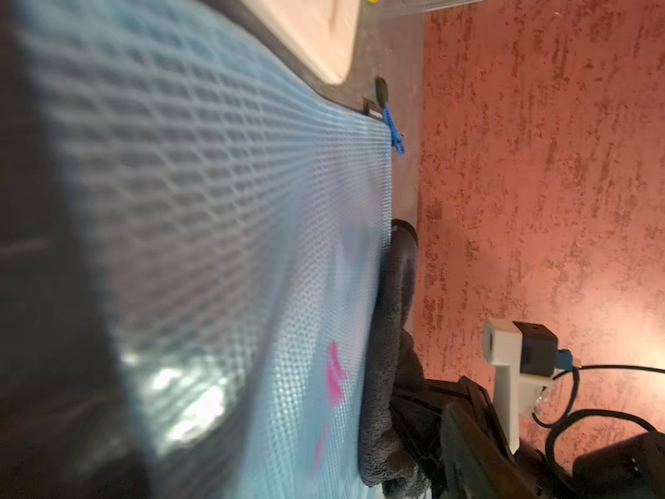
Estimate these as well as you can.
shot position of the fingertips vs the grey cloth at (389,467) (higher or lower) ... higher
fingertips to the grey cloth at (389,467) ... 17.7 centimeters
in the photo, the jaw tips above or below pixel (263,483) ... above
